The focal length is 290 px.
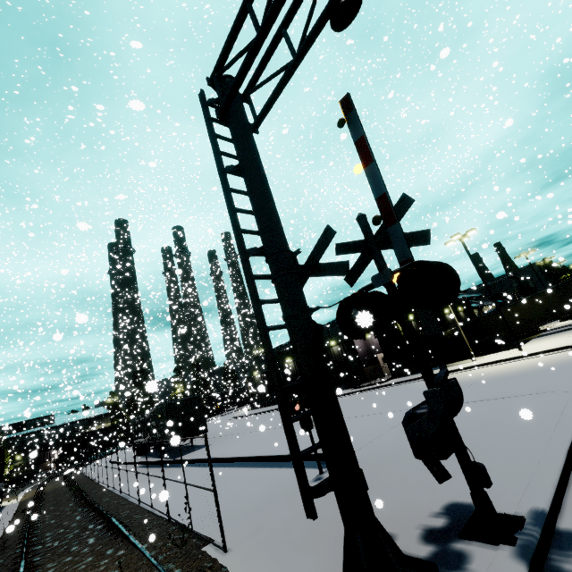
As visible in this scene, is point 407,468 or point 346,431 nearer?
point 346,431

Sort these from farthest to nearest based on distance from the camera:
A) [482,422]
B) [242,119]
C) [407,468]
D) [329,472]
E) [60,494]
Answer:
[60,494], [482,422], [407,468], [242,119], [329,472]

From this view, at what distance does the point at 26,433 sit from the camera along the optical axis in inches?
2176

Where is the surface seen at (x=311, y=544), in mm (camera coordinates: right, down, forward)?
(430, 4364, 4824)

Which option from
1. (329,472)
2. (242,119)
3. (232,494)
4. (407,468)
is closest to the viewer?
(329,472)

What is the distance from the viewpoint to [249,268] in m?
4.95

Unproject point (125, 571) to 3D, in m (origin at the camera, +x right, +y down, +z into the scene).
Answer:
(-3.21, 5.71, 5.72)

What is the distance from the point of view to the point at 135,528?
8.12 meters

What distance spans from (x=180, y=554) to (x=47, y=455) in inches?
2933

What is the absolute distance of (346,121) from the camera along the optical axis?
5.68 metres

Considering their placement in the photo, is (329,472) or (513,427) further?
(513,427)

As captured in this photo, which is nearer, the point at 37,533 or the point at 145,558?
the point at 145,558

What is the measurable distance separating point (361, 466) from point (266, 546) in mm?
3455

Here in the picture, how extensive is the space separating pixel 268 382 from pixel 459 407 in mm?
43012

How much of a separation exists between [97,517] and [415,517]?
11.7m

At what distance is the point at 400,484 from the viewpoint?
5.99 m

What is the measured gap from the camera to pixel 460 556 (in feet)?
11.8

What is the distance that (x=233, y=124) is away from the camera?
5672 mm

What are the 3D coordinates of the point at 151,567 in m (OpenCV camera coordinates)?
(-2.60, 5.45, 5.52)

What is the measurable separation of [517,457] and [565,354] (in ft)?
50.9

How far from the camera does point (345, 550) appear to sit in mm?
3602

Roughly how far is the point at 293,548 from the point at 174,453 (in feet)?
70.1

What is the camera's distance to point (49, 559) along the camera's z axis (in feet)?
25.5
